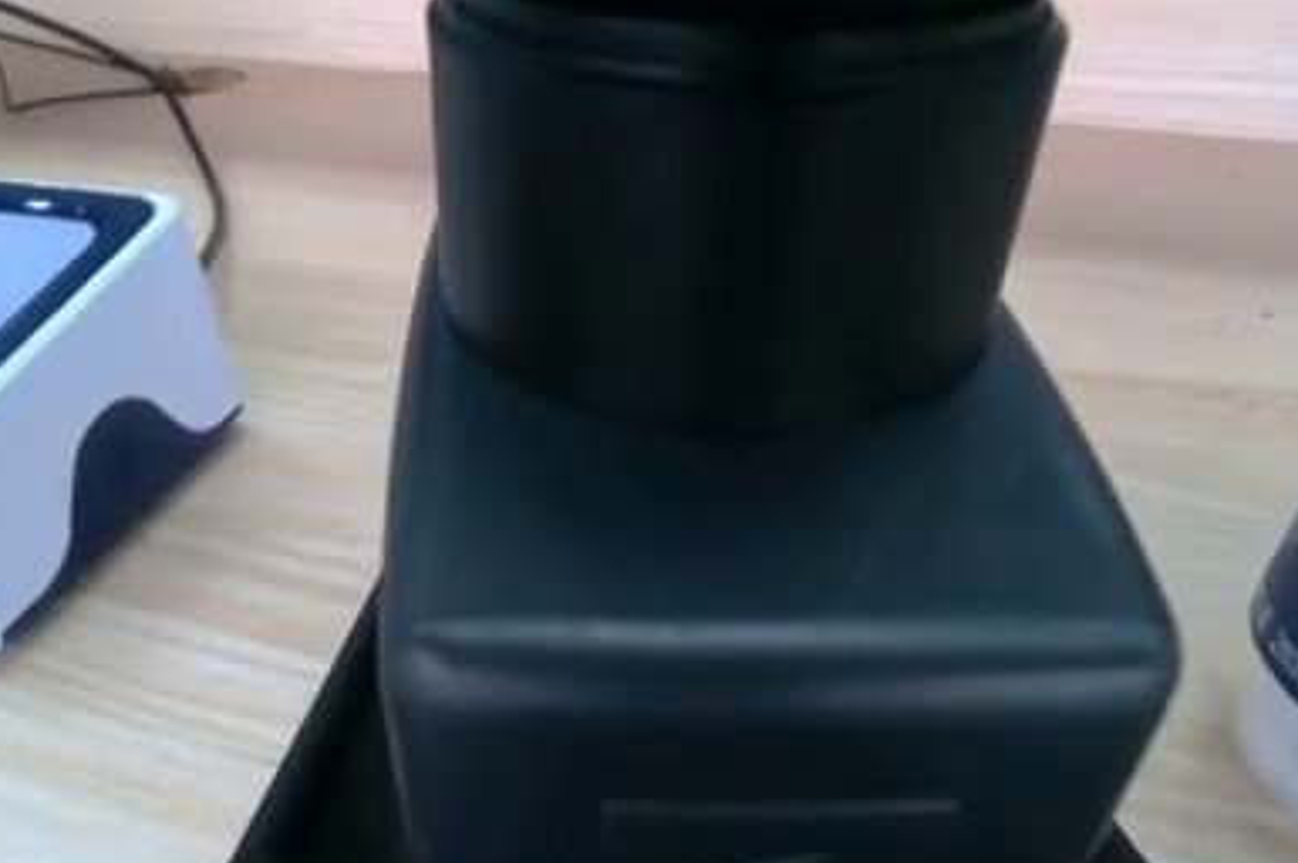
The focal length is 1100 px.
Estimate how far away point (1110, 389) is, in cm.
32.2
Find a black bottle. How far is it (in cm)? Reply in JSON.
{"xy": [780, 659], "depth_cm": 5.3}
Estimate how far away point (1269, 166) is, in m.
0.423
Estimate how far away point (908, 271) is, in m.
0.058
